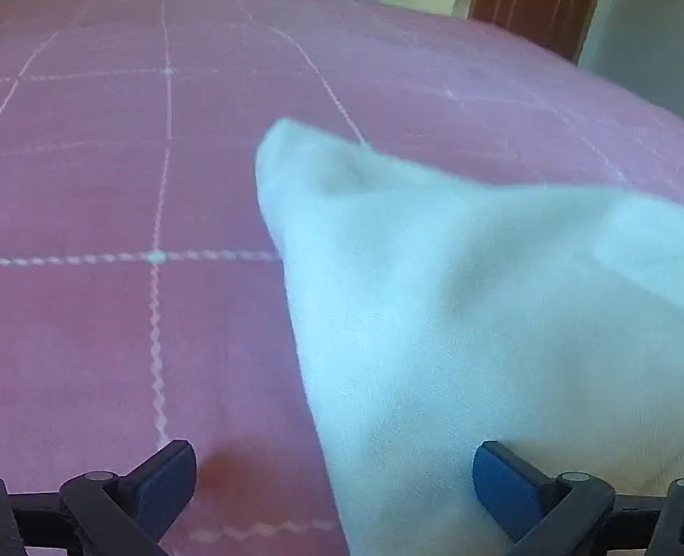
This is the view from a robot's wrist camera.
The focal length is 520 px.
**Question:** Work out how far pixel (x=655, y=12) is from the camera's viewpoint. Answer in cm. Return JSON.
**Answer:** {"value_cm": 220.6}

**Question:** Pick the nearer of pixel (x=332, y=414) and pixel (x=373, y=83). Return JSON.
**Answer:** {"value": "pixel (x=332, y=414)"}

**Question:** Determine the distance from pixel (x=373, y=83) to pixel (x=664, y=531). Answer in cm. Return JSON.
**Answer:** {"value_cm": 52.4}

